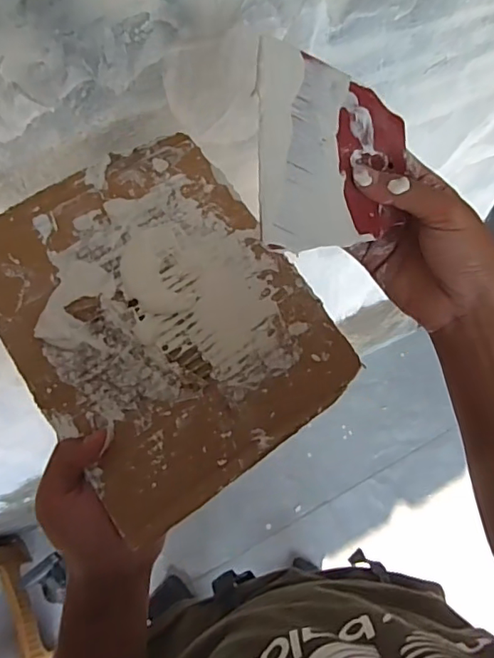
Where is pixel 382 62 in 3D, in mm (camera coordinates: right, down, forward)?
(144, -284, 514)

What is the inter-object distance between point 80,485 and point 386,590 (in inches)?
11.51

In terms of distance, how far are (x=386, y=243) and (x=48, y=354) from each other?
0.234 meters

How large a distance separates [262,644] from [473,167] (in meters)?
0.737

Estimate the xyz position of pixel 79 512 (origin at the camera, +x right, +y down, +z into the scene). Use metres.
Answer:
(-0.097, 0.104, 0.335)

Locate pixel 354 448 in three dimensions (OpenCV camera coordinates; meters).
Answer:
(0.300, 0.312, 1.471)

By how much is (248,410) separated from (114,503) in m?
0.099

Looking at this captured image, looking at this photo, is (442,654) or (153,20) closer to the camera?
(442,654)

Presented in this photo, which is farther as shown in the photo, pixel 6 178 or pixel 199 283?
pixel 6 178

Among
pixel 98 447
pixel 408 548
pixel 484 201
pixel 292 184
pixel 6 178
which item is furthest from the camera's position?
pixel 408 548

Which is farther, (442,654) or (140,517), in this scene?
(140,517)

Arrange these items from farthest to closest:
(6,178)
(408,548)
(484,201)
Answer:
1. (408,548)
2. (484,201)
3. (6,178)

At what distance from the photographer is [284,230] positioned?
0.933 feet

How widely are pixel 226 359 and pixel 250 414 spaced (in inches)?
1.54

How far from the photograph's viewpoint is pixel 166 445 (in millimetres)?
354

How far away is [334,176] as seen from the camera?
0.988 ft

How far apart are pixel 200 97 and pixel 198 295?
0.205 meters

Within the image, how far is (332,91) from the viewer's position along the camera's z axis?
303mm

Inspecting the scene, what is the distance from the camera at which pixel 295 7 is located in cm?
41.3

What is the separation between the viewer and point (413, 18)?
0.477 metres

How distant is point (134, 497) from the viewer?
34.8cm

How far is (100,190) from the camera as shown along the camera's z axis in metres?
0.389

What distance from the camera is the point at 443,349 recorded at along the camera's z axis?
1.104 ft
